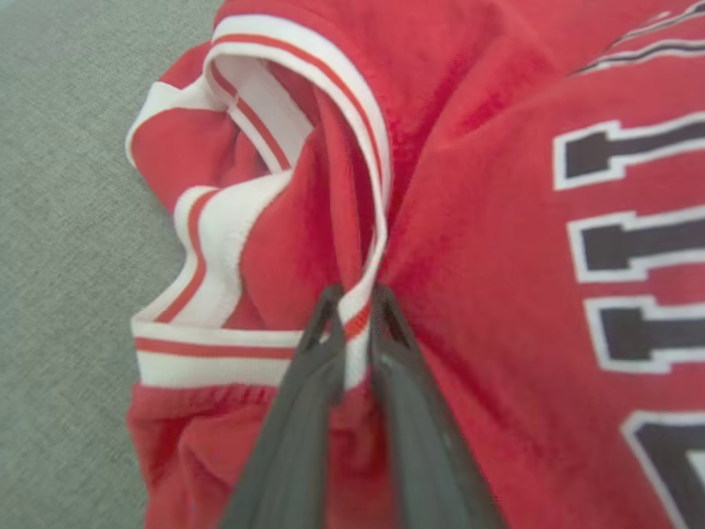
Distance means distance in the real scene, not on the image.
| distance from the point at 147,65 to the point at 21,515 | 19.2 cm |
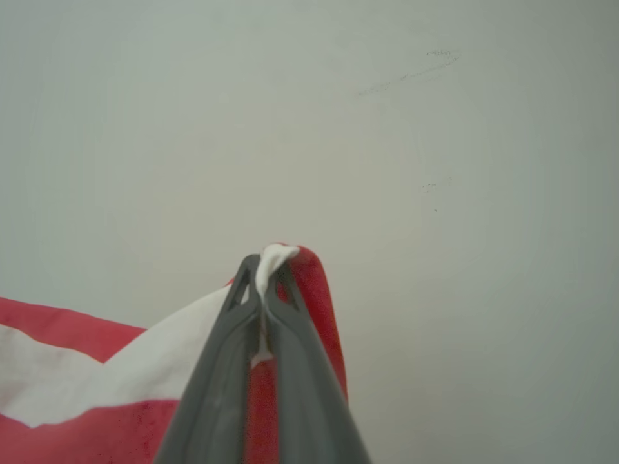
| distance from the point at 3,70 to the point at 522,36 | 66.2 cm |
